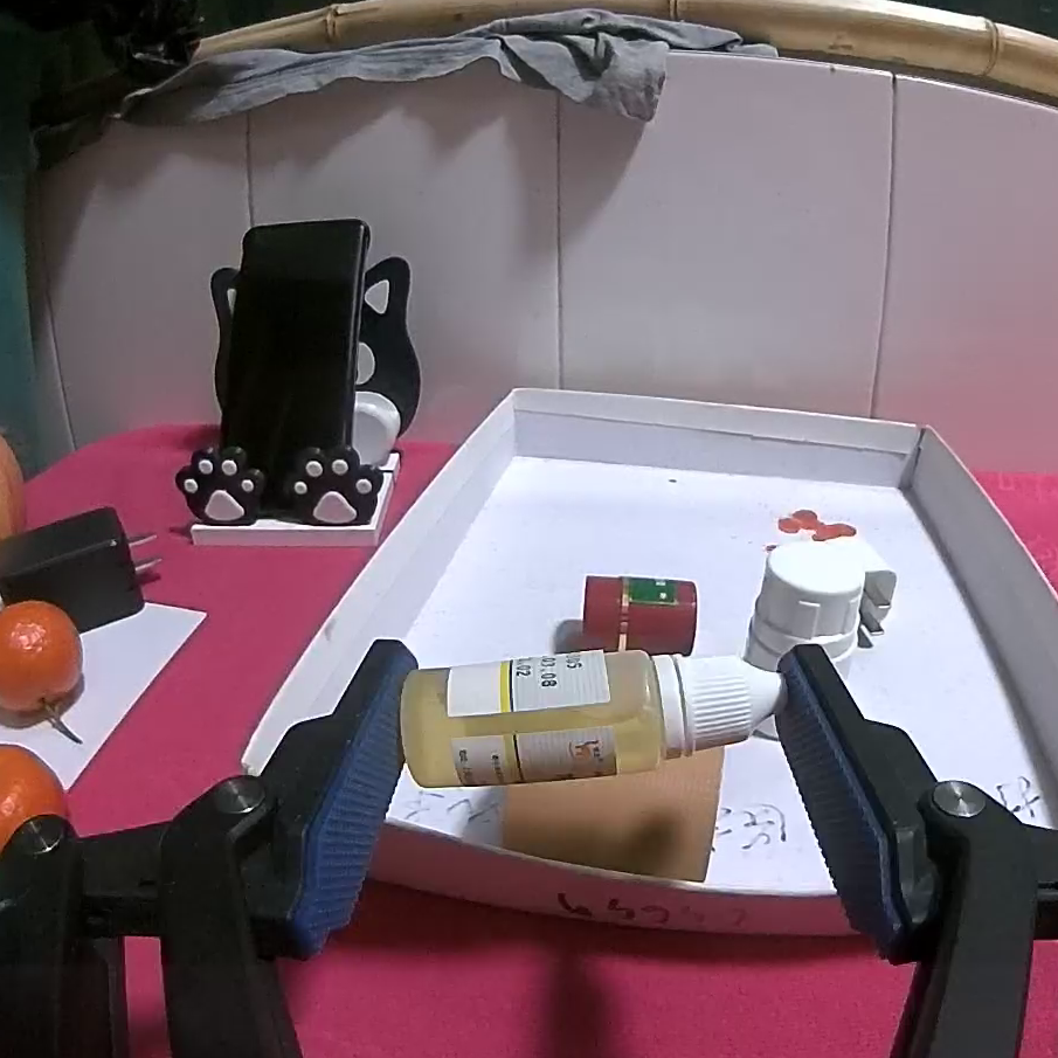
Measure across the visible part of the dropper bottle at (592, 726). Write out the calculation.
Actual size ≈ 2.0 cm
Edge pixels: (586, 650), (597, 776)
Size in the image = √((597 − 586)² + (776 − 650)²) = 126 px
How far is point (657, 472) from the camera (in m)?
0.418
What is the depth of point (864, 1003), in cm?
13.6
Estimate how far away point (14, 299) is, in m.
0.357
